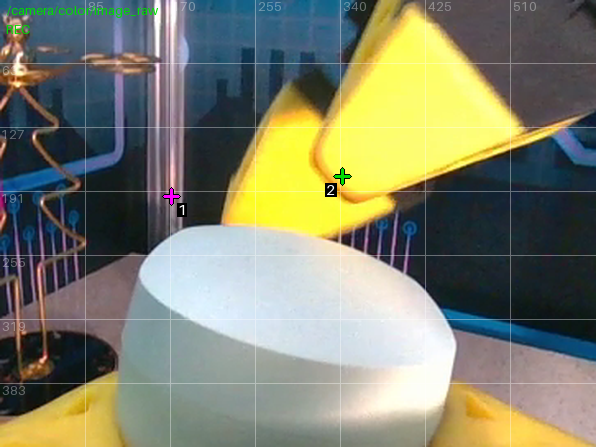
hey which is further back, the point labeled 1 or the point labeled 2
point labeled 1

